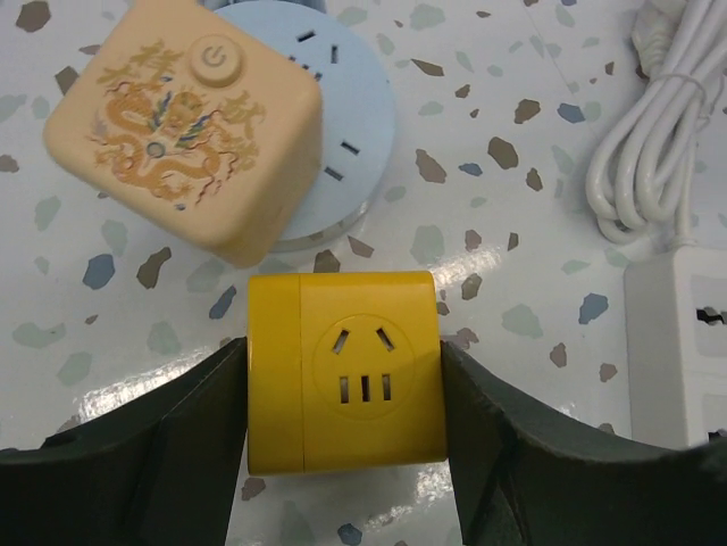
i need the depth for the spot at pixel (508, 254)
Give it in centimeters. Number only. 21.3
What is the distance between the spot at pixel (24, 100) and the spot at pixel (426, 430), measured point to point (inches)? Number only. 9.0
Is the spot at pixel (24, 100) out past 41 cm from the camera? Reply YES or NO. NO
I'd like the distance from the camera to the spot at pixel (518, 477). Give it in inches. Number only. 2.8
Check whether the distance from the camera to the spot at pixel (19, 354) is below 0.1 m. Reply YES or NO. NO
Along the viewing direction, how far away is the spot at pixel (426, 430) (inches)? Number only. 5.0
